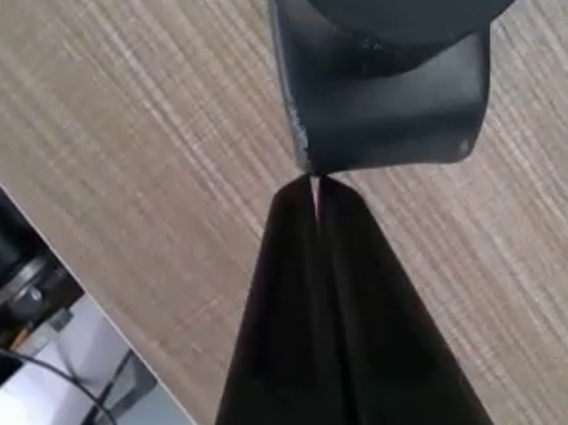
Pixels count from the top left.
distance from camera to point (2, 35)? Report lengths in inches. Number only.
8.1
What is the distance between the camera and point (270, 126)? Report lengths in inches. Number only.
8.2
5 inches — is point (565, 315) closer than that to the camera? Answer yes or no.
No.
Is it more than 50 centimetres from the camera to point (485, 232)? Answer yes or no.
No.
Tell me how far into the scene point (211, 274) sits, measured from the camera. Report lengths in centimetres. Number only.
21.6
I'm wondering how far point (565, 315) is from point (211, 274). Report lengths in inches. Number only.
4.9
